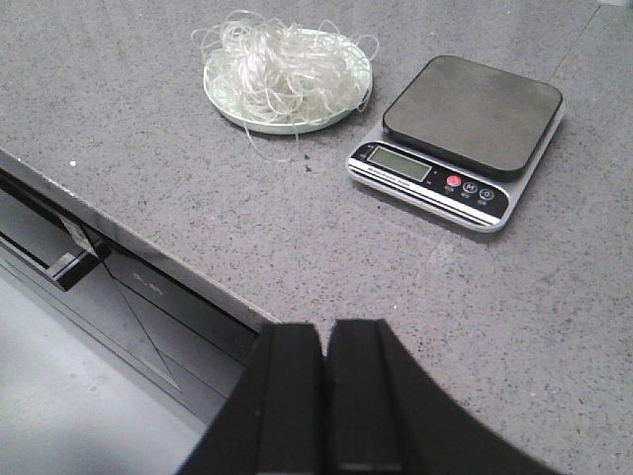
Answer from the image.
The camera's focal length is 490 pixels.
<question>How much distance separates the camera from pixel (x=98, y=450)?</question>
<answer>1156 millimeters</answer>
<question>delta depth pixel (x=538, y=148) vs pixel (x=450, y=461)?</question>
<answer>378 millimeters</answer>
<question>Give the depth of pixel (x=389, y=185) relative to the camera.</question>
<answer>423 millimeters</answer>
<question>Is the distance from the camera to pixel (x=578, y=225) smaller than the distance from the camera to pixel (x=480, y=82)?</question>
<answer>yes</answer>
